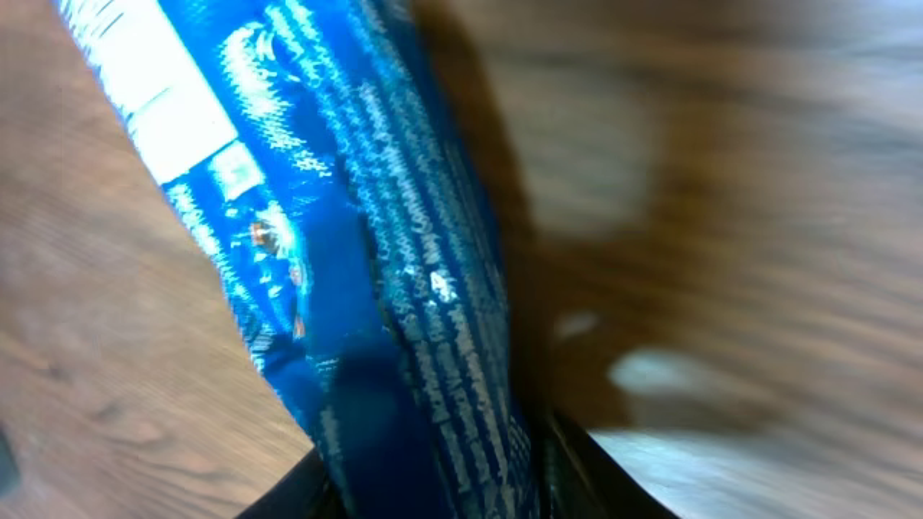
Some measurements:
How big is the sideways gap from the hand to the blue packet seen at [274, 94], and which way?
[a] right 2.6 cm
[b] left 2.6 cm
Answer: b
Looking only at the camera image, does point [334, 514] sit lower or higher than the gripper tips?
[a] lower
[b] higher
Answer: a
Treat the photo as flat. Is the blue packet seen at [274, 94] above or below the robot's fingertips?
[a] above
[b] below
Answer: a
